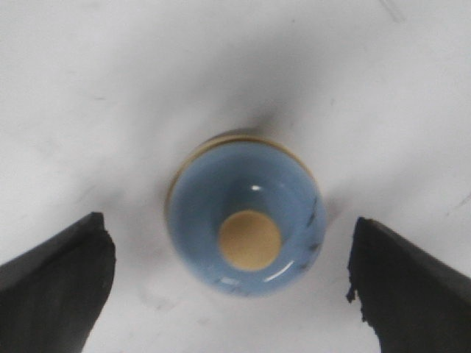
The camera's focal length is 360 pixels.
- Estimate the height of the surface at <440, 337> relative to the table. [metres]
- 0.083 m
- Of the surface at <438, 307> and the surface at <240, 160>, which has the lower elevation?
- the surface at <240, 160>
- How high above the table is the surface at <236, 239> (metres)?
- 0.040 m
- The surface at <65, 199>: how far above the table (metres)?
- 0.000 m
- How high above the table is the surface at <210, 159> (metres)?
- 0.021 m
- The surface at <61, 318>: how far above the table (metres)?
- 0.071 m
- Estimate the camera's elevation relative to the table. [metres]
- 0.150 m
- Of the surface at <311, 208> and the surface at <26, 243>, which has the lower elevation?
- the surface at <26, 243>
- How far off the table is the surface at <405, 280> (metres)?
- 0.071 m
